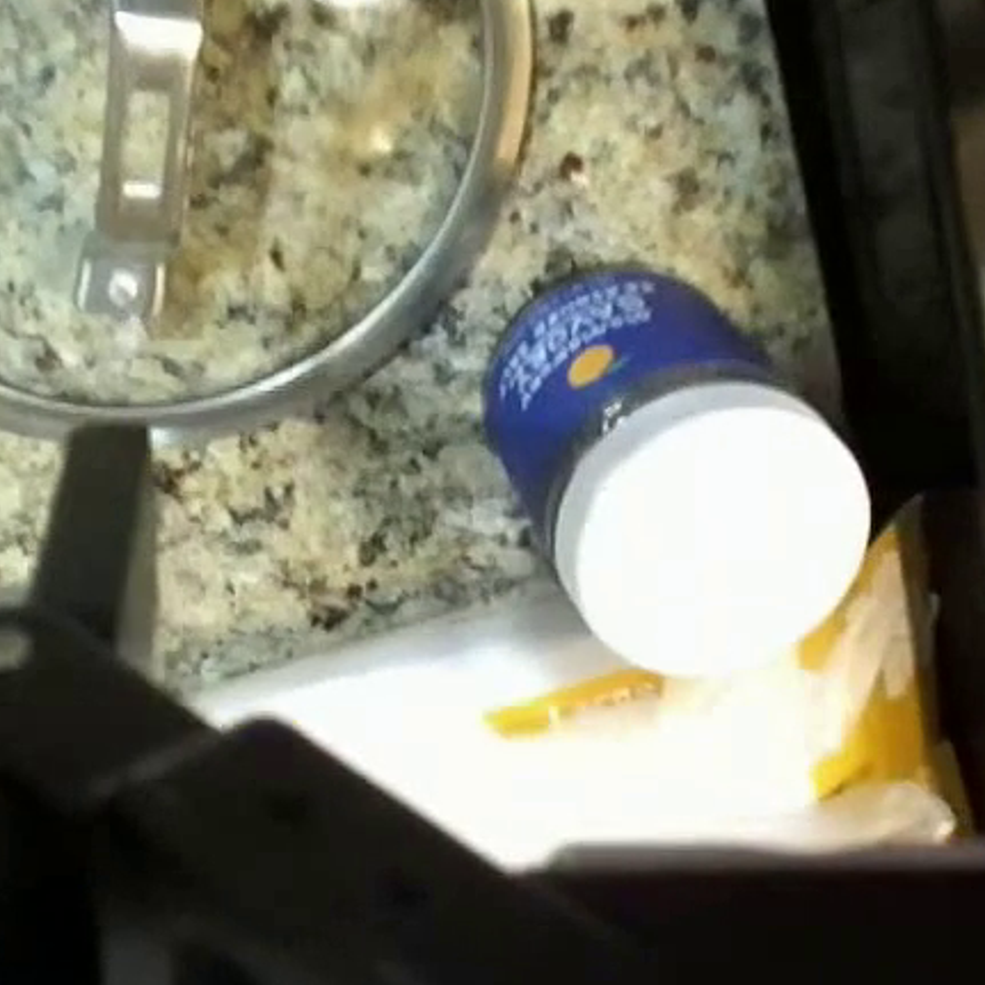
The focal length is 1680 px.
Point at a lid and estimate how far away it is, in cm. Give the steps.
Pixel: (714, 508)
Edges: (597, 631), (828, 426)
Span in pixels = √((828 - 597)² + (631 - 426)²) = 309 px
Actual span ≈ 6.1 cm
Distance = focal length · actual span / span in pixels = 1680 · 6.1 / 309 = 33.2 cm
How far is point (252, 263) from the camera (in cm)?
38.6
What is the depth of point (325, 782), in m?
0.094
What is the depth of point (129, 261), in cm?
38.2
